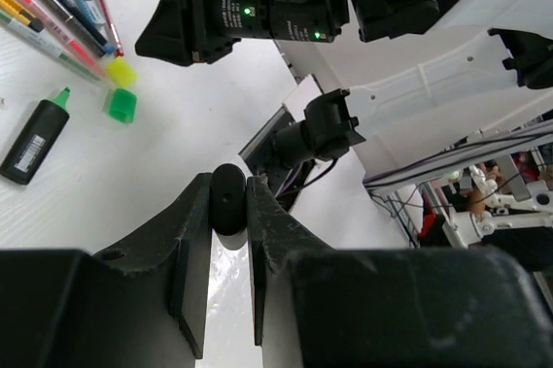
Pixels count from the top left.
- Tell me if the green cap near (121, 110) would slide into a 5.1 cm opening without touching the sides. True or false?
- true
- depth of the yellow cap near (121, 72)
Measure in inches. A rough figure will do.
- 17 in
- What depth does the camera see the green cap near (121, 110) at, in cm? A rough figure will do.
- 39 cm
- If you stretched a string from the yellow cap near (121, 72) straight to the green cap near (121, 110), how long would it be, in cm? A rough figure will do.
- 5 cm
